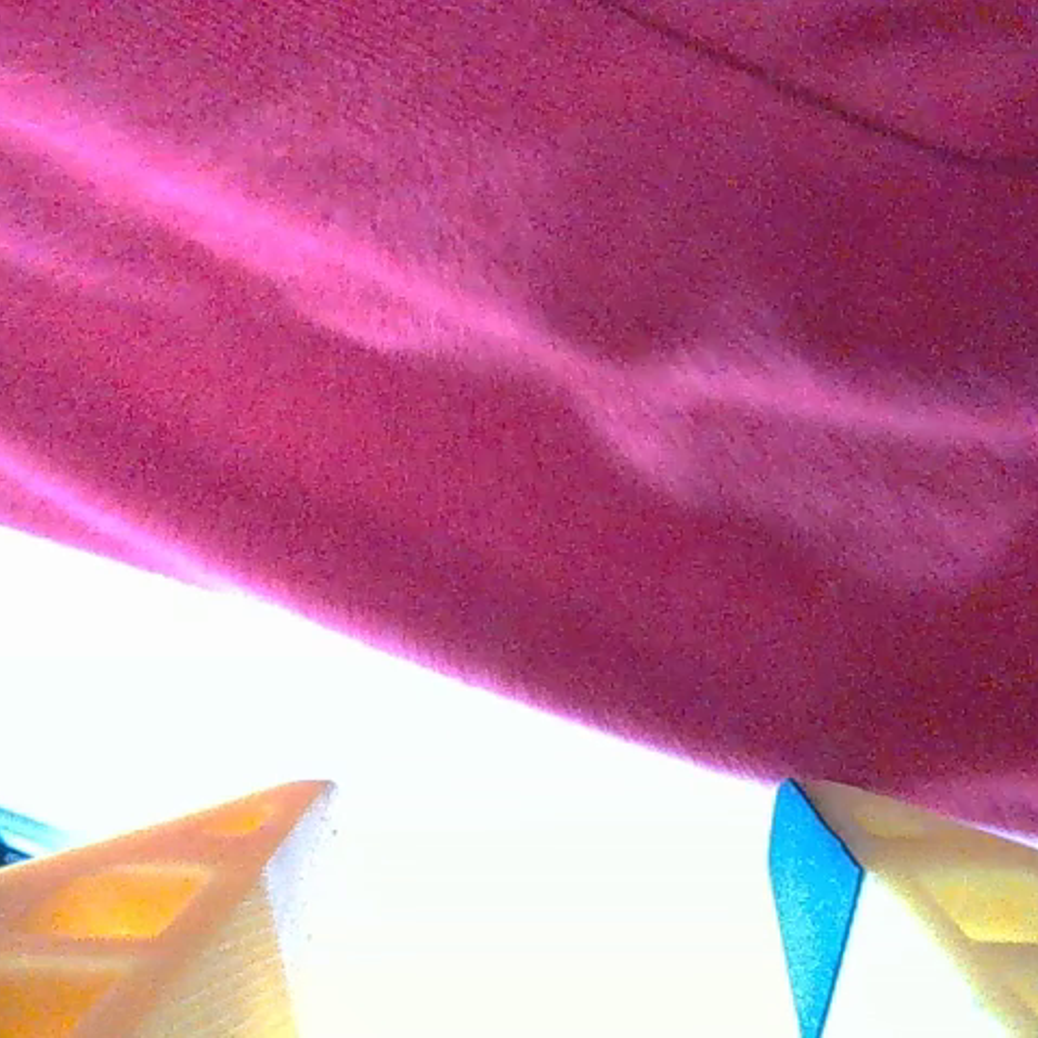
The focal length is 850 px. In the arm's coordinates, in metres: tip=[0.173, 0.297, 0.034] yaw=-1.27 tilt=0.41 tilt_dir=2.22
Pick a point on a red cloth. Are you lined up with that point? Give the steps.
Red cloth: at (735, 378)
Spot straight below the gripper: (624, 692)
Gap right in the image ≈ 0.009 m
Gap up in the image ≈ 0.044 m
Image right, in the arm's axes = (cos(yaw), sin(yaw)) = (cos(-1.27), sin(-1.27)) = (0.296, -0.955)
Image up, in the arm's axes = (-sin(yaw), cos(yaw)) = (0.955, 0.296)
Move = gap right × image right + gap up × image up = 0.009 × (0.296, -0.955) + 0.044 × (0.955, 0.296) = (0.045, 0.004) m
Target = tip + move = (0.173, 0.297) + (0.045, 0.004) = (0.218, 0.301) m
Length of the move = √(0.045² + 0.004²) = 0.045 m
Lined up (within 0.02 m)? 0.045 ≥ 0.02, so no
